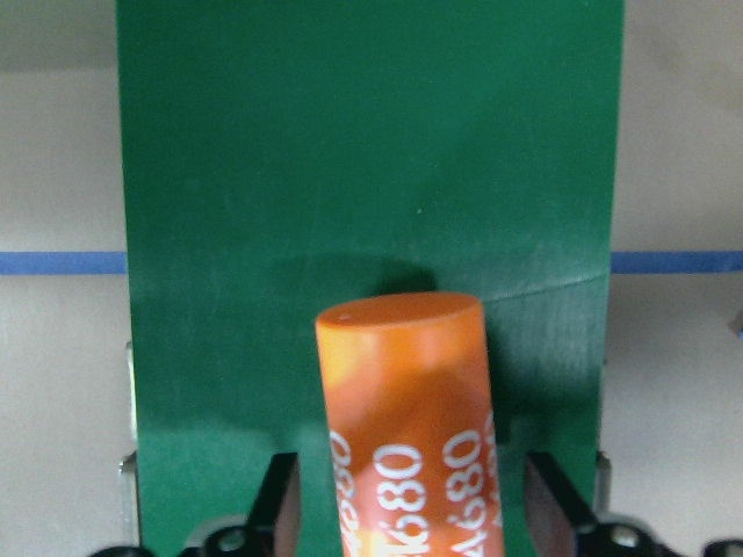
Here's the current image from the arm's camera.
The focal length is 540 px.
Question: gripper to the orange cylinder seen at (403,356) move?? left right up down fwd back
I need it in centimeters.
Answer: 0.5 to the left, 4.3 up, 2.8 back

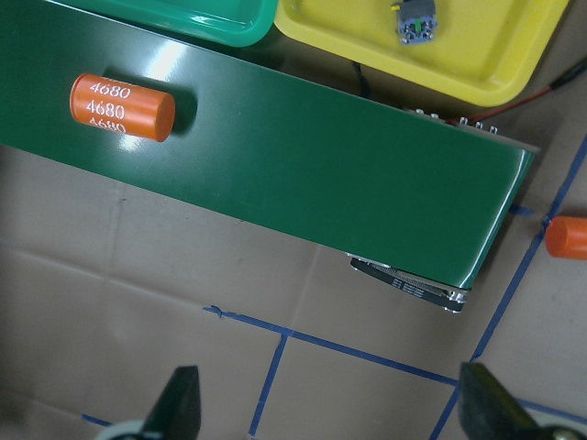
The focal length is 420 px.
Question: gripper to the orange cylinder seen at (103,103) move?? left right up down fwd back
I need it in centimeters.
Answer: 18.5 to the left, 14.2 up, 23.4 forward

